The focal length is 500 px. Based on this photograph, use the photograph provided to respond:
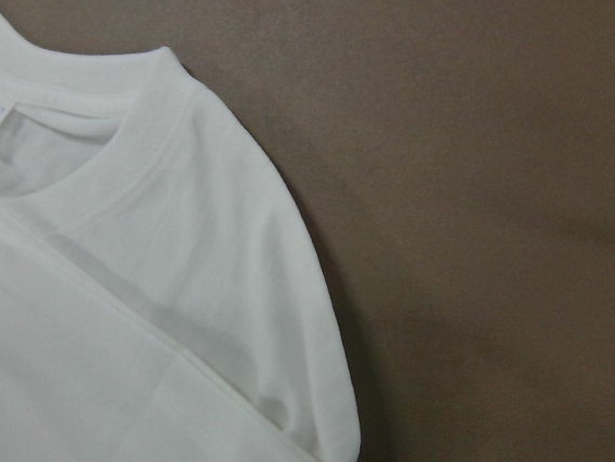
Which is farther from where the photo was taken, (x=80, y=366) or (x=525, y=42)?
(x=80, y=366)

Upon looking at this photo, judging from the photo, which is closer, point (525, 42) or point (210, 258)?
point (525, 42)

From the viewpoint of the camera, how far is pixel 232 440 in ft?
0.564

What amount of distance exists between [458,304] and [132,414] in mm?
125

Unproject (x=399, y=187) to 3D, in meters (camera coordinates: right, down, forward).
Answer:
(0.031, -0.015, 0.170)

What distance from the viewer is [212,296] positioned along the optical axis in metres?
0.184

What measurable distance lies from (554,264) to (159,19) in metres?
0.177

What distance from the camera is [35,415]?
7.90 inches

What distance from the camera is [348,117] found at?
0.178m

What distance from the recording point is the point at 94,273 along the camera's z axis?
7.96 inches

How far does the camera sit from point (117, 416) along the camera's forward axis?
189 mm

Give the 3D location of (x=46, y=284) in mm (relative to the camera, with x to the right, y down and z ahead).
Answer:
(-109, 22, 207)

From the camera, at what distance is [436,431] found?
157 mm

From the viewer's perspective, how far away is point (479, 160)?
0.534 ft

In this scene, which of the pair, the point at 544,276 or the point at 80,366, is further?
the point at 80,366

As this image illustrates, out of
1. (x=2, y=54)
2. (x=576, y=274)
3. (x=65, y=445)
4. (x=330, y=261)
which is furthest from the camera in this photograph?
(x=2, y=54)

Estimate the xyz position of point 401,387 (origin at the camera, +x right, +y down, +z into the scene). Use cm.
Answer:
(3.0, 5.0, 16.2)

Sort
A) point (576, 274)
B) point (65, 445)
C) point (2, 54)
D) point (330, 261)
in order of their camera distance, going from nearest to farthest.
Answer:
point (576, 274) → point (330, 261) → point (65, 445) → point (2, 54)

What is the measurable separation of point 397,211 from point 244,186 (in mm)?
57

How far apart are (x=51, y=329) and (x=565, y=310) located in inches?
7.43

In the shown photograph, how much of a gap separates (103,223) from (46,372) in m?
0.065

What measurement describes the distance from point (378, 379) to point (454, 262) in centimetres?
4.5

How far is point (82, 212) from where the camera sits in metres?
0.208
